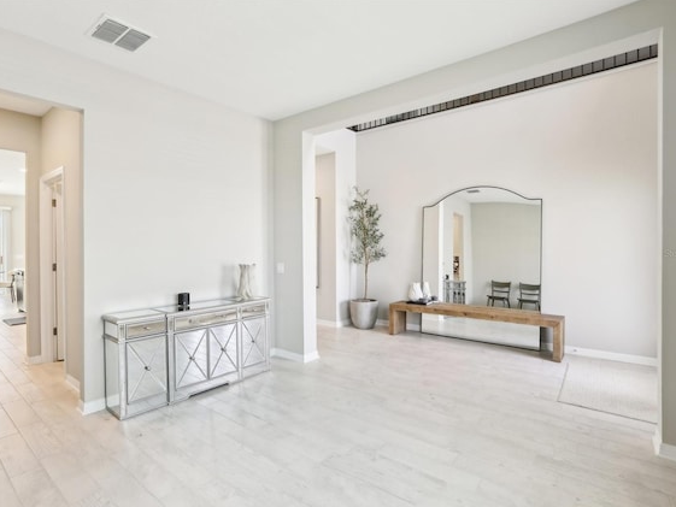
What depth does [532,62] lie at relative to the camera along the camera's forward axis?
117 inches

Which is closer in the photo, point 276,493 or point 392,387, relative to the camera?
point 276,493

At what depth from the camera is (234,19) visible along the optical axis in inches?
102

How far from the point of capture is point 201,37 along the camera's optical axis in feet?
9.21

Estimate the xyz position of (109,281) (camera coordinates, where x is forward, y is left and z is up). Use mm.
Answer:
(3218, 2030, -246)

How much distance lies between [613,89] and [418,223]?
9.61 ft

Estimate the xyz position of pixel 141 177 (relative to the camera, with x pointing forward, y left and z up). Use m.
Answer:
(3.43, 1.85, 0.71)

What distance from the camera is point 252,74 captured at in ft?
11.2

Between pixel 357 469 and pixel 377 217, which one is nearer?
pixel 357 469

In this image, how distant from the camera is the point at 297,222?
4.61 meters

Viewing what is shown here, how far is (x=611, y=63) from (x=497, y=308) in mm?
3287

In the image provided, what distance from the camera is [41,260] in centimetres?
433

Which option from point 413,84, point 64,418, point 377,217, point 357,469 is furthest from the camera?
point 377,217

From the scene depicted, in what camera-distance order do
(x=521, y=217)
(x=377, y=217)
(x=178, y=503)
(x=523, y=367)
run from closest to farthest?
(x=178, y=503), (x=523, y=367), (x=521, y=217), (x=377, y=217)

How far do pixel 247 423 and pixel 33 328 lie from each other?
128 inches

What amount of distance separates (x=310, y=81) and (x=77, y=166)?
2.34m

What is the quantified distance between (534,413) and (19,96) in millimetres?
4825

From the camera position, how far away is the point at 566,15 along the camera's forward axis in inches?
105

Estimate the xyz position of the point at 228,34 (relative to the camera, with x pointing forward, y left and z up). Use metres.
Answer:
(2.77, 0.83, 1.65)

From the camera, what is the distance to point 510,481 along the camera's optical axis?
7.43ft

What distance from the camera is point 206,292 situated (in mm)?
4049

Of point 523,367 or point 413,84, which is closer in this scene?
point 413,84

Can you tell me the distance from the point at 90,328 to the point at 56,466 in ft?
3.71
